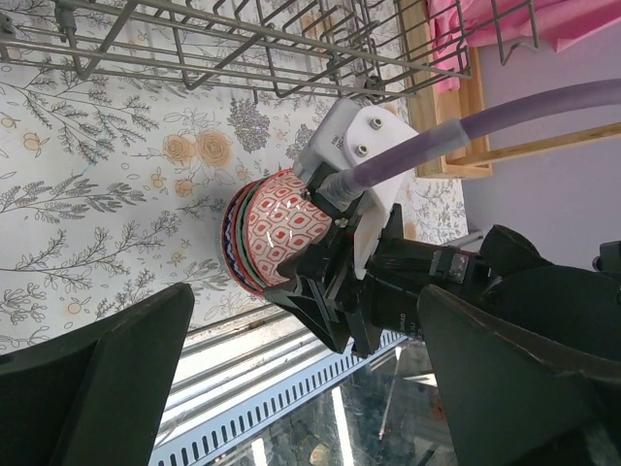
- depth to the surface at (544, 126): 0.77 m
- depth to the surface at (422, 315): 0.14 m
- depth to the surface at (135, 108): 0.35 m
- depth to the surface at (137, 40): 0.35 m
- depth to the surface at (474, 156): 0.71 m
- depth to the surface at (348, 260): 0.20 m
